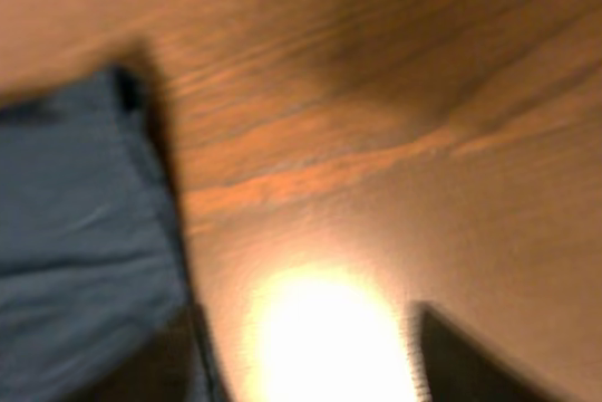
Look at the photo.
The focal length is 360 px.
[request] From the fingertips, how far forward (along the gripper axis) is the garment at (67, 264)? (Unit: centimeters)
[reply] In the pointing direction, the distance still to close between the jaws and the garment at (67, 264) is 12.3 centimeters.
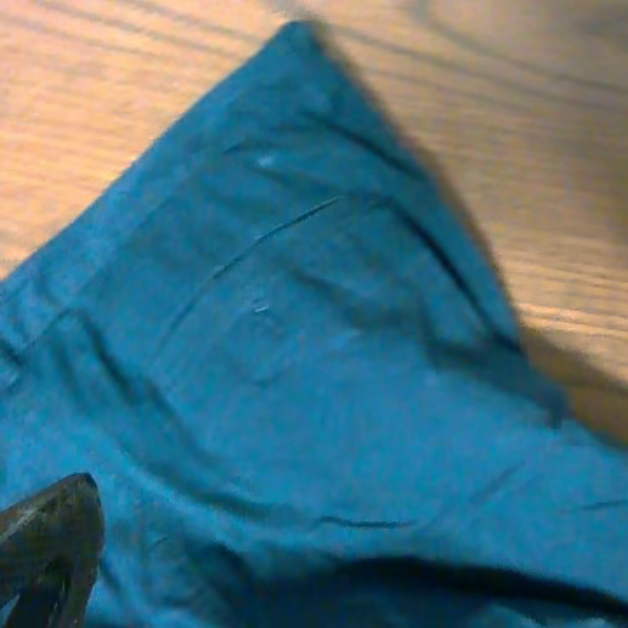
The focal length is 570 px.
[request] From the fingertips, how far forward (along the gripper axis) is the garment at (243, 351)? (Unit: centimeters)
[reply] In the pointing direction, the distance still to close between the jaws and the garment at (243, 351) is 14.7 centimeters.
